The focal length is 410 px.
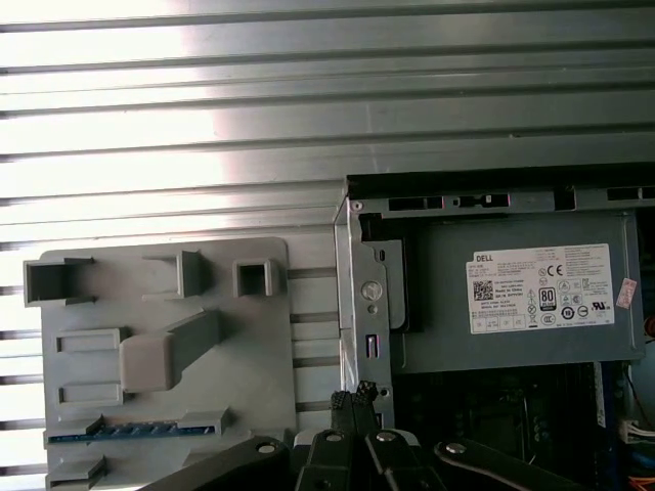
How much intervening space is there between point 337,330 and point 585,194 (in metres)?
0.226

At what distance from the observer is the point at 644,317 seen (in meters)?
0.336

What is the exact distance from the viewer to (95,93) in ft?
1.205

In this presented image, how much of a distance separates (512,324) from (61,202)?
0.379m

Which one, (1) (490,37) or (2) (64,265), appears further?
(1) (490,37)

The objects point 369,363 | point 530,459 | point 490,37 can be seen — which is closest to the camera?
point 369,363

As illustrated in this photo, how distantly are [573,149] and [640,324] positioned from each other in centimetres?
22.0

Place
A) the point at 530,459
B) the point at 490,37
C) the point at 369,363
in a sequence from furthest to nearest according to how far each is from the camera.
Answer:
the point at 490,37 > the point at 530,459 > the point at 369,363

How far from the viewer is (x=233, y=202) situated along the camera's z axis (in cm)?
36.6

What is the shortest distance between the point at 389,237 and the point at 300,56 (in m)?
0.250

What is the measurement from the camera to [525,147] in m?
0.373

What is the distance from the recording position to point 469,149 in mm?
372

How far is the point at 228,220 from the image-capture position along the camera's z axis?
0.366m

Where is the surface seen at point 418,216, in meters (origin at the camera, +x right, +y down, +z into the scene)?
(0.045, -0.017, 0.201)

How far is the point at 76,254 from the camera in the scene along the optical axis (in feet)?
1.170

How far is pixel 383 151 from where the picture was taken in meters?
0.370

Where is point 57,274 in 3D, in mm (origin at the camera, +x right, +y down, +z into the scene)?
(-230, 20, 345)

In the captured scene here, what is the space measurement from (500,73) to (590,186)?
22.1 cm

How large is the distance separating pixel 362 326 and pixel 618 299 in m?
0.138

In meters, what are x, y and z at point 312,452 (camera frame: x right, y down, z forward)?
(-0.003, 0.049, 0.098)

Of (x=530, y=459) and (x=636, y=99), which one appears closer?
(x=530, y=459)

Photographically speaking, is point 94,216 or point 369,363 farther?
point 94,216

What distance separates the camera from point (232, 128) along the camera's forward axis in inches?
14.49
